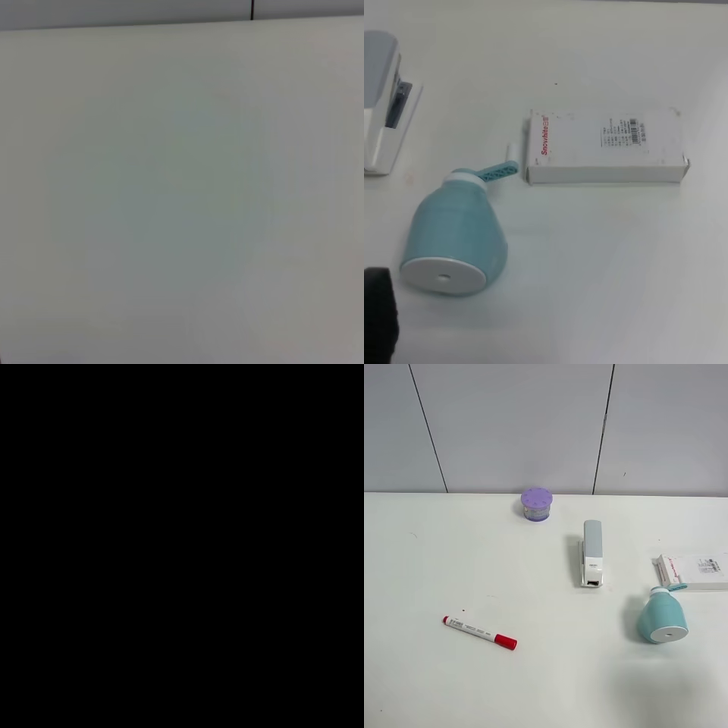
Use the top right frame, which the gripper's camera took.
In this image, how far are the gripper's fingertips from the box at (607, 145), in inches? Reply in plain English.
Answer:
Straight-line range from the fingertips to the box at (607, 145): 13.2 in.
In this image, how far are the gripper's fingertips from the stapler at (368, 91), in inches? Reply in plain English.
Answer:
Straight-line range from the fingertips to the stapler at (368, 91): 14.7 in.
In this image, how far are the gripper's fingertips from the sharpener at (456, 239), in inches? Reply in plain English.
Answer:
Straight-line range from the fingertips to the sharpener at (456, 239): 8.5 in.
